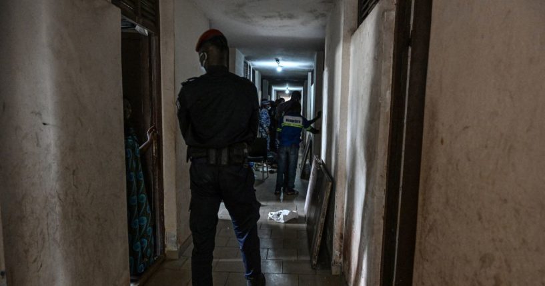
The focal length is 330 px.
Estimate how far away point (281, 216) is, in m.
4.355
